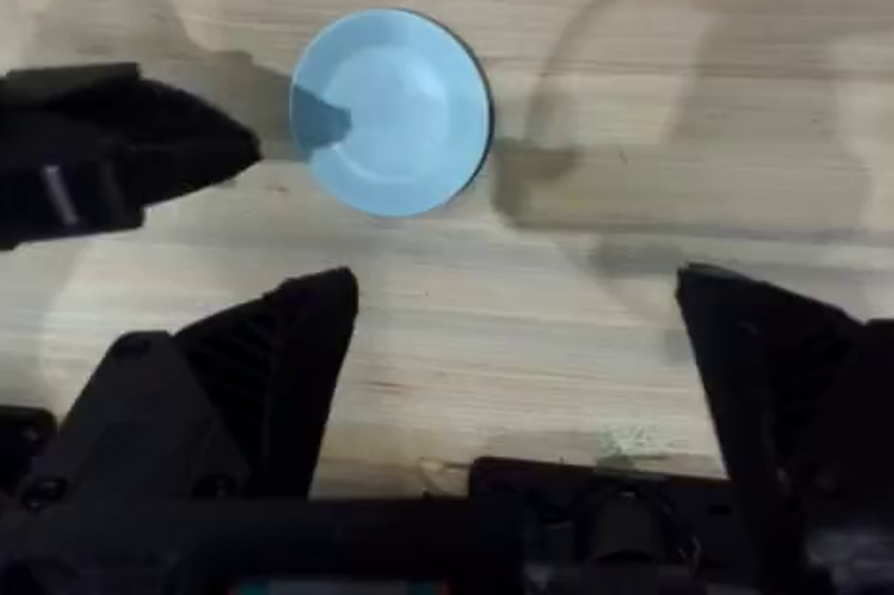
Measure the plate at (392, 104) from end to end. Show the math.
Real size ≈ 11.4 cm
Edge pixels: (390, 10), (390, 215)
Size in pixels = 215 - 10 = 205 px
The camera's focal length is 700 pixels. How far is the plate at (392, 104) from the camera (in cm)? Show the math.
Depth = focal length × real size / size in pixels = 700 × 11.4 / 205 = 38.9 cm
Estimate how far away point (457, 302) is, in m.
0.425
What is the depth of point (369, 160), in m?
0.402
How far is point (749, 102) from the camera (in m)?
0.370
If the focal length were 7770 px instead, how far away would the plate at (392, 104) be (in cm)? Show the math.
Depth = focal length × real size / size in pixels = 7770 × 11.4 / 205 = 432.1 cm
